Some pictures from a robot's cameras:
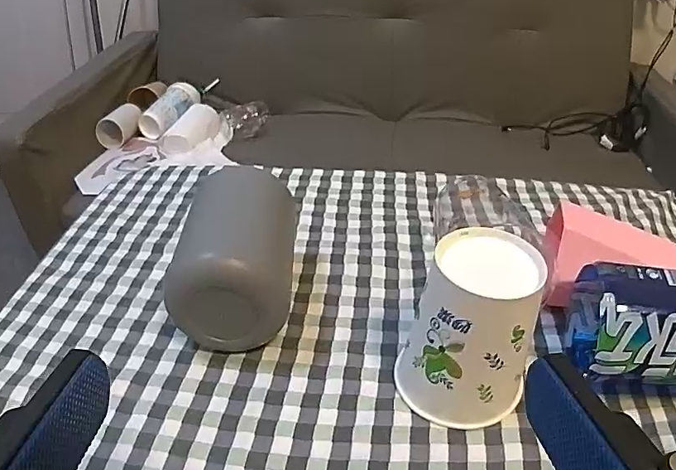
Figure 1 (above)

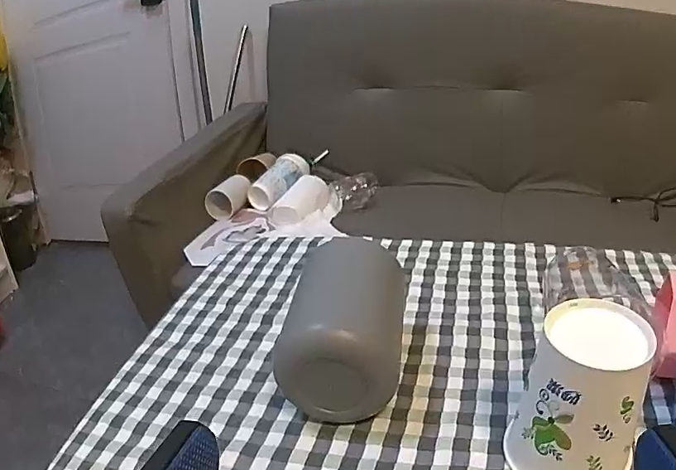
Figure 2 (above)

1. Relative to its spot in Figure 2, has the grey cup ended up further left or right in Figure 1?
left
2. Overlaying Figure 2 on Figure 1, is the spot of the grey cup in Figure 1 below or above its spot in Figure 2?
above
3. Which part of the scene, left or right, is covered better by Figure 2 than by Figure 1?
left
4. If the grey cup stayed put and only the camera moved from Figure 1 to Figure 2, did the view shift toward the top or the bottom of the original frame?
the top
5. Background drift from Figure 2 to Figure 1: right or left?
left
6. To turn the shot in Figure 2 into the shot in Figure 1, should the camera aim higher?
no
